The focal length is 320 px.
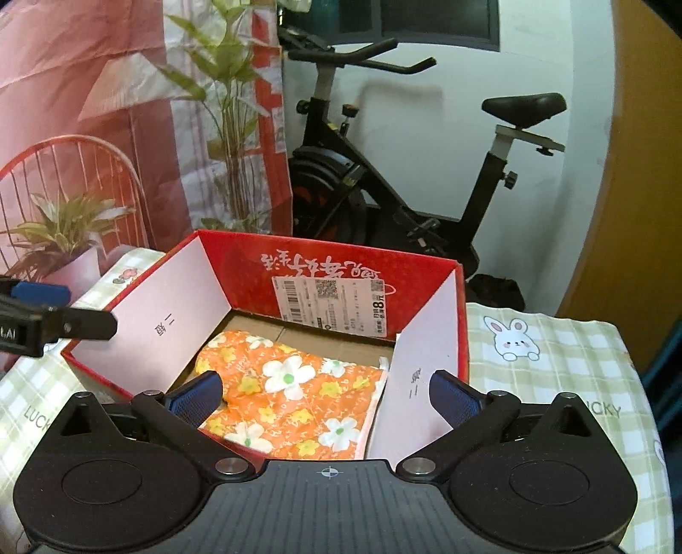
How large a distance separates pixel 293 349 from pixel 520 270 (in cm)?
115.0

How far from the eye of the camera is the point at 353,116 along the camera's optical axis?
2.912 feet

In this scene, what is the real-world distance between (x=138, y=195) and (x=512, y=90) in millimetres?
1181

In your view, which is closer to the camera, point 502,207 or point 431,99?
point 431,99

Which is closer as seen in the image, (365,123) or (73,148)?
(73,148)

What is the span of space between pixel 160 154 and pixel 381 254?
593 millimetres

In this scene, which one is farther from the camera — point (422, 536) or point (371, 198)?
point (371, 198)

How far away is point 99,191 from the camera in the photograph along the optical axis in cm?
50.3

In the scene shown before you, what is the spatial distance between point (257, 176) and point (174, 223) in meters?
0.304

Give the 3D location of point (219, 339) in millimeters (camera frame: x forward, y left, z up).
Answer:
(346, 121, -46)

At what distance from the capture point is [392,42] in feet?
1.763

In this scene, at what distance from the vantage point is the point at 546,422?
0.061 metres

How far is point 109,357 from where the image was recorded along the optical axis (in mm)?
246

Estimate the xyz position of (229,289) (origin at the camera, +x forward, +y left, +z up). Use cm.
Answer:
(40.2, 12.7, 1.1)

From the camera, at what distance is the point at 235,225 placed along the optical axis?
2.903 feet

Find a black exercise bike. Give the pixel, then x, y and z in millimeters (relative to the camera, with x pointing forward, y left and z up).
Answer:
(484,191), at (796, -453, 304)

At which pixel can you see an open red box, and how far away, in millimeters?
[328,249], 327 millimeters

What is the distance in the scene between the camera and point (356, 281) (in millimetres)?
337

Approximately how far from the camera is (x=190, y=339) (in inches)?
13.73
